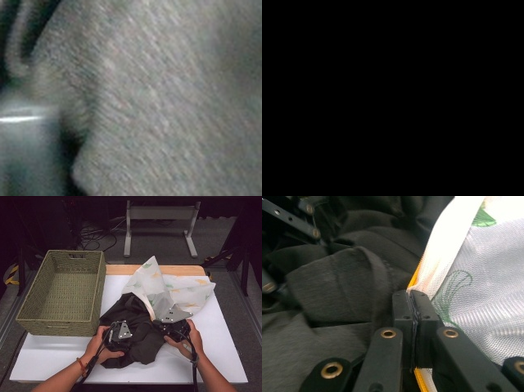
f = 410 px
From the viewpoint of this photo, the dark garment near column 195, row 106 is 3 inches away.
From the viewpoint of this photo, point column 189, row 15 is 3 inches away.
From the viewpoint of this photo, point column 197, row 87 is 3 inches away.
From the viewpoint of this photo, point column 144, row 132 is 3 inches away.
